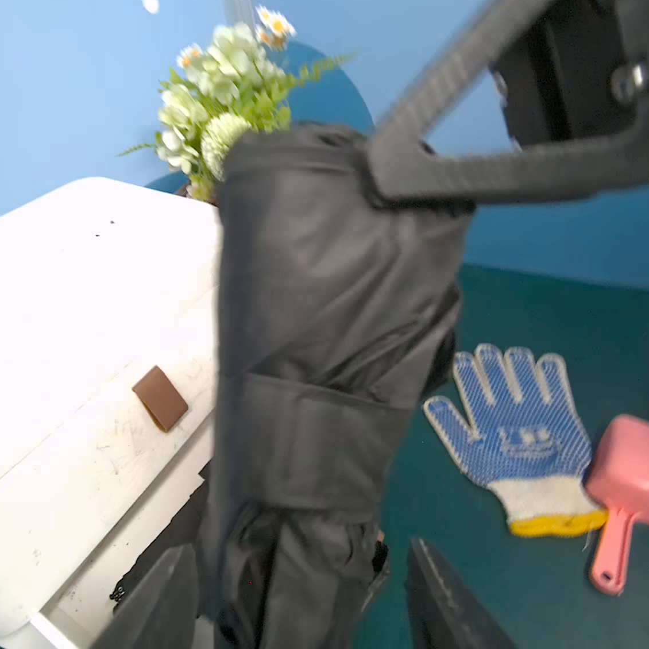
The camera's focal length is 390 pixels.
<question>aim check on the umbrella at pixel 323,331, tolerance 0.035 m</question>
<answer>nope</answer>
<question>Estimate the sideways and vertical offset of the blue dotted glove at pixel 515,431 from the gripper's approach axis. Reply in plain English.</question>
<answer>The alignment correction needed for the blue dotted glove at pixel 515,431 in the gripper frame is 20.9 cm right and 16.3 cm down.</answer>
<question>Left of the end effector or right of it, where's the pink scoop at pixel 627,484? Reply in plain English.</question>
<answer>In the photo, the pink scoop at pixel 627,484 is found to the right of the gripper.</answer>
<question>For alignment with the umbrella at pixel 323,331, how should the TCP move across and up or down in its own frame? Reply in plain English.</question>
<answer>In the tool frame, pointing the fingers straight at the umbrella at pixel 323,331 calls for a shift of 0.5 cm right and 4.5 cm up.</answer>
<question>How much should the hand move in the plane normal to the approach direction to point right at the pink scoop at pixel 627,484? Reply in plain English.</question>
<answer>The sideways and vertical offset from the gripper's axis to the pink scoop at pixel 627,484 is 25.6 cm right and 14.7 cm down.</answer>
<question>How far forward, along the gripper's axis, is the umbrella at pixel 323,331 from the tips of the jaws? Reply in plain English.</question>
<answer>The remaining forward travel before the fingers are even with the umbrella at pixel 323,331 is 2.2 cm.</answer>
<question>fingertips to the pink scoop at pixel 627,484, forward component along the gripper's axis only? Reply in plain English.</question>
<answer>Along the tool axis, the pink scoop at pixel 627,484 sits beyond the tool tip by 15.6 cm.</answer>
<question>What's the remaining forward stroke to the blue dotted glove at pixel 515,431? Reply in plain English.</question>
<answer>The approach-axis offset between the TCP and the blue dotted glove at pixel 515,431 is 23.2 cm.</answer>
